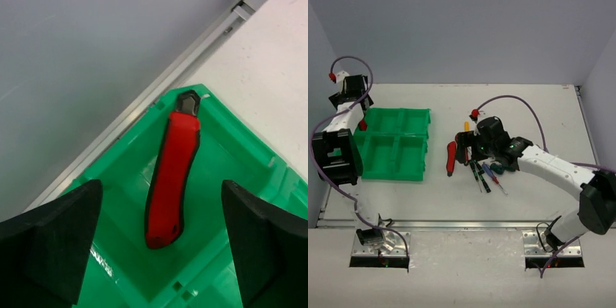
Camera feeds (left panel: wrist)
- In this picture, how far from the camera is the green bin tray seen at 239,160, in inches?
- 10.2in
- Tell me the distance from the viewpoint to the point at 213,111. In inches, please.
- 9.4in
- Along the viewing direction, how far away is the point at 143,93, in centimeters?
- 32.5cm
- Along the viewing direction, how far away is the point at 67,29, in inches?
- 7.1in
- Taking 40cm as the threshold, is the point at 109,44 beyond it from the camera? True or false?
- false
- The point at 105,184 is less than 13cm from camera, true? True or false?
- false
